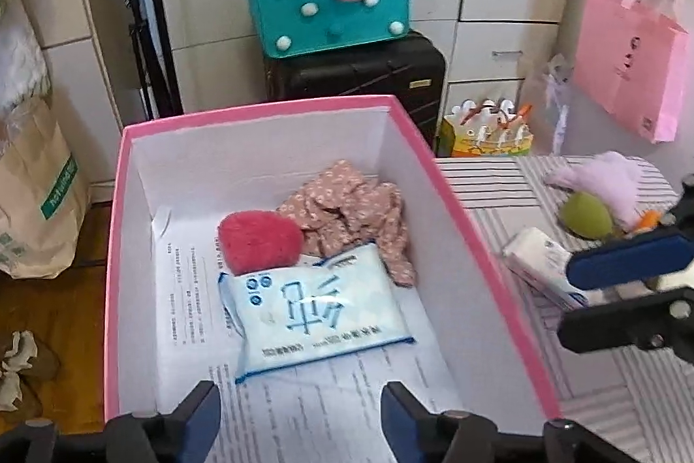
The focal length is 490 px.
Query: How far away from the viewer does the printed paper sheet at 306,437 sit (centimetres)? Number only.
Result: 29.7
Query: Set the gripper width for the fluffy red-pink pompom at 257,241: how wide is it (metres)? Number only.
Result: 0.063
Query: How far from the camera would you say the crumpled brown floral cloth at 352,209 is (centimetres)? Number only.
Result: 36.1
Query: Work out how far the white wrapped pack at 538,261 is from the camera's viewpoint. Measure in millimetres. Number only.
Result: 362
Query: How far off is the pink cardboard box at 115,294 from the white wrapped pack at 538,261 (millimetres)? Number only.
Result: 315
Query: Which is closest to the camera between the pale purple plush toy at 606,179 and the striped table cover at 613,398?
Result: striped table cover
